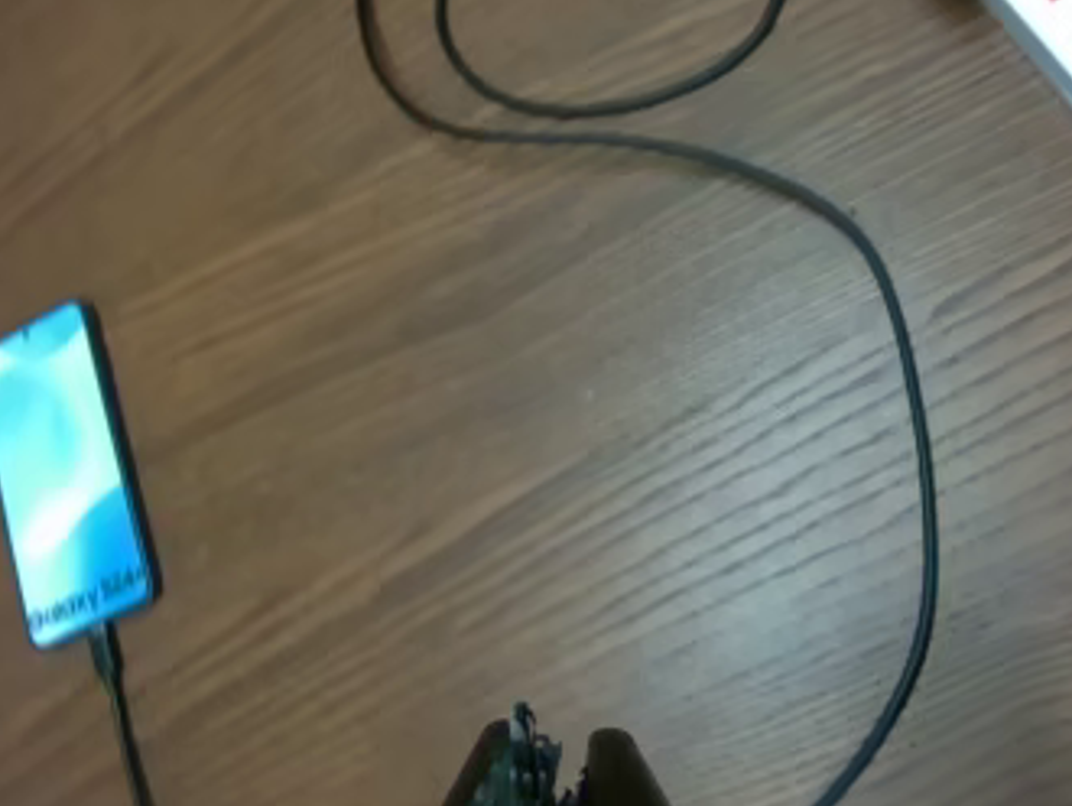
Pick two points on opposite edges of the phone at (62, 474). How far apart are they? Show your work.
True span ~ 15.5 cm
Endpoints: (28, 325), (97, 623)
Apparent span = sqrt((97 - 28)**2 + (623 - 325)**2) = 306 px
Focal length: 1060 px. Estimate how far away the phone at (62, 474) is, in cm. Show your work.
Distance from the camera = focal length * true span / apparent span = 1060 * 15.5 / 306 = 53.7 cm
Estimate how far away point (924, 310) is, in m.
0.399
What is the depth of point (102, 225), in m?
0.535
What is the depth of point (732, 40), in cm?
44.1
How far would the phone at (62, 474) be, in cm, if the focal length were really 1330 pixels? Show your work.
Distance from the camera = focal length * true span / apparent span = 1330 * 15.5 / 306 = 67.4 cm
